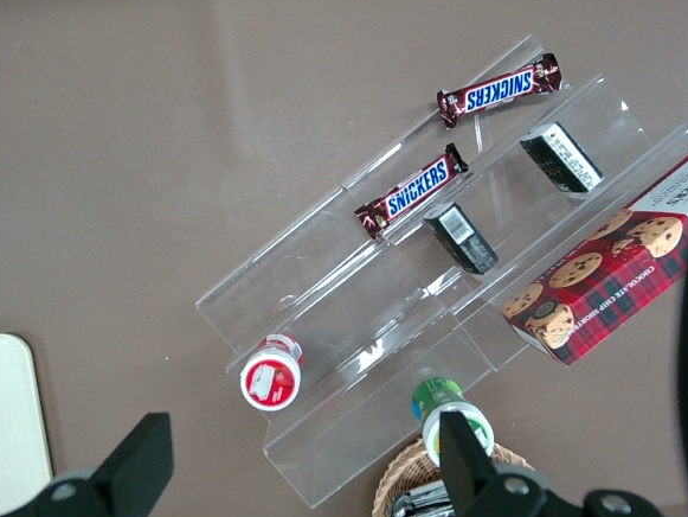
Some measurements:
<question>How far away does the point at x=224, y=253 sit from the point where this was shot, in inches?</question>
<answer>23.2</answer>
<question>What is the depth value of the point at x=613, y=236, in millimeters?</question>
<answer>413</answer>
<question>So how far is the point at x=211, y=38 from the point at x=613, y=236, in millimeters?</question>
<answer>493</answer>
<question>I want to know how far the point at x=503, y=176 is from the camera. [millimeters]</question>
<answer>594</answer>
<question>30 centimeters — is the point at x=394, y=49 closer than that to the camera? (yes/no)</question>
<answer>No.</answer>
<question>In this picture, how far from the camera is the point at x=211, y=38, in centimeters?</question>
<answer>57.1</answer>
